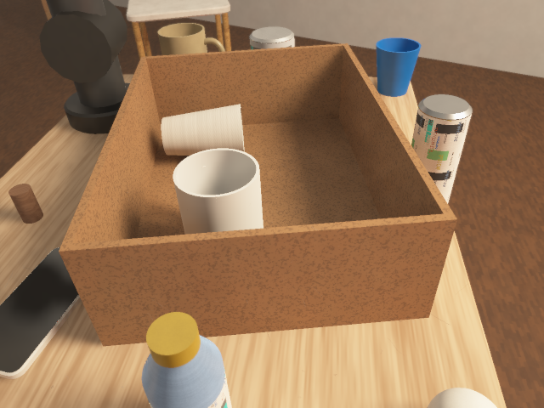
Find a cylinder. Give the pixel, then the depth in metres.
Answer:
(25,203), 0.527 metres

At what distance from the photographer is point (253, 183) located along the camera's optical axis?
411 mm

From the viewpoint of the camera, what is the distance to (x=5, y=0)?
4.038m

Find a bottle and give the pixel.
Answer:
[183,366]

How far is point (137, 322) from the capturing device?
0.386m

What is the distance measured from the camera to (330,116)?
2.350ft

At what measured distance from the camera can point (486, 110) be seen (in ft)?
6.715

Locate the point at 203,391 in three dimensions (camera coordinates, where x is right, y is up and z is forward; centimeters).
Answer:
(-4.1, -11.3, 27.0)

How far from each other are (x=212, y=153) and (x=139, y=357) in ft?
0.676

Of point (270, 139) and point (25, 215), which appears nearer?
point (25, 215)

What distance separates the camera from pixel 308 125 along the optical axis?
0.705m

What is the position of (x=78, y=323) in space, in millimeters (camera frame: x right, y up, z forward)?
(-184, -114, 424)

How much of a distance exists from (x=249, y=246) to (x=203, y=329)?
10.9 centimetres

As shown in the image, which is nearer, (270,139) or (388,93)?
(270,139)

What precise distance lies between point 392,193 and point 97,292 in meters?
0.302

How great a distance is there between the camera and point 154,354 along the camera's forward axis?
255mm

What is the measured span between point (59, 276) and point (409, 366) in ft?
1.158

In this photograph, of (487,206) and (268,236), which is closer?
(268,236)

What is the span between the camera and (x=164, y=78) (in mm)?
657
